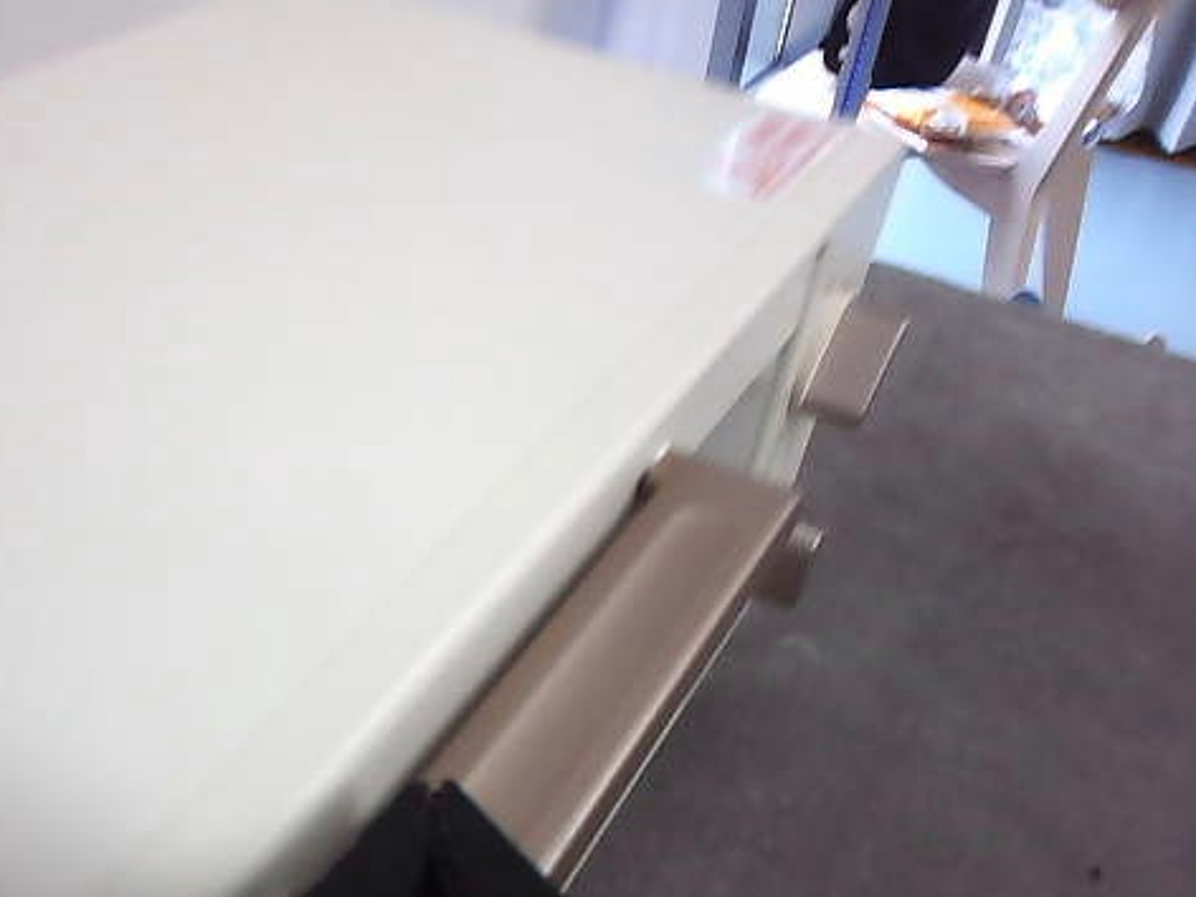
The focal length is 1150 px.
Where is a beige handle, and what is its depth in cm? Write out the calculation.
Position in the image: (619, 667)
Opposite edges: (560, 603), (682, 694)
Size in the image = sqrt((682 - 560)^2 + (694 - 603)^2) = 152 px
Physical size: about 2.5 cm
Distance = focal length * physical size / size in the image = 1150 * 2.5 / 152 = 18.9 cm
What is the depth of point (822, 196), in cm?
26.9
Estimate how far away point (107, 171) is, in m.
0.260
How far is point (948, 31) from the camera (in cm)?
162.0
